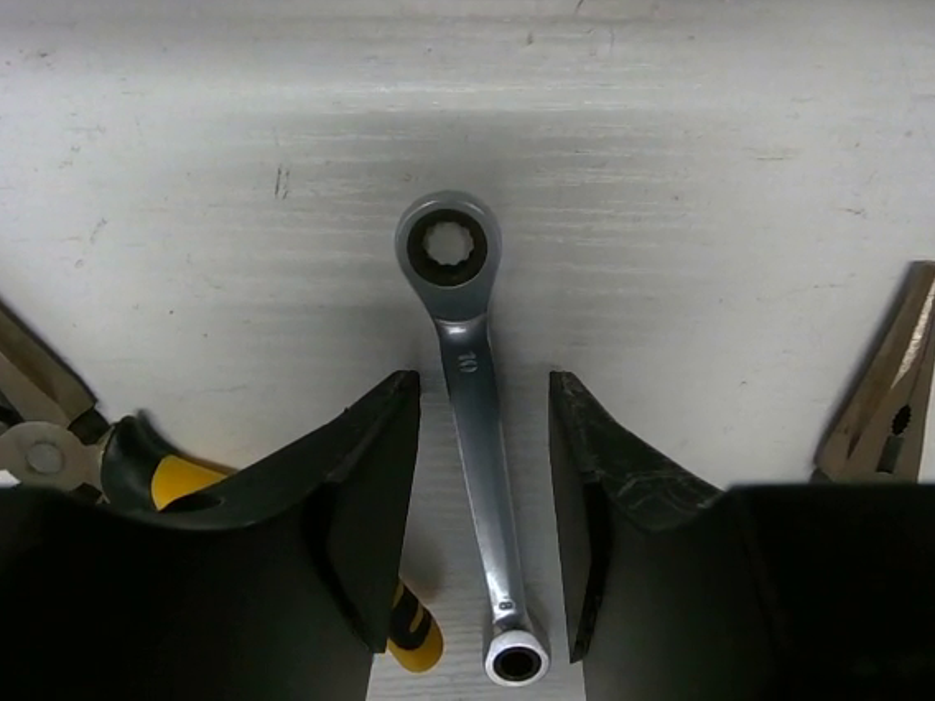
Forward gap along the tool axis between gripper tips and the smaller silver wrench at (453, 290), in cm? Leave out the unit.
1
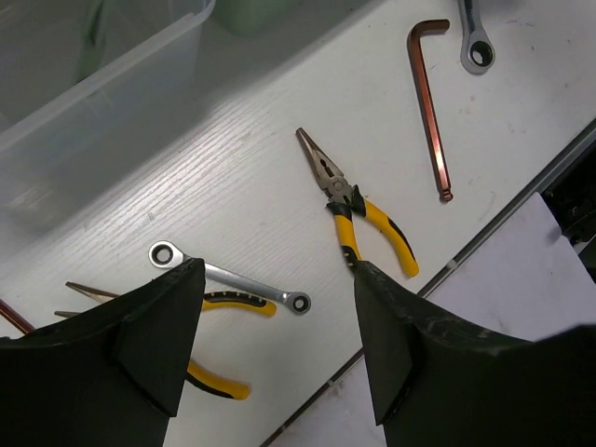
Forward gap along the tool axis between gripper tips and the smaller silver wrench at (166, 255), in cm? Leave out the unit.
9
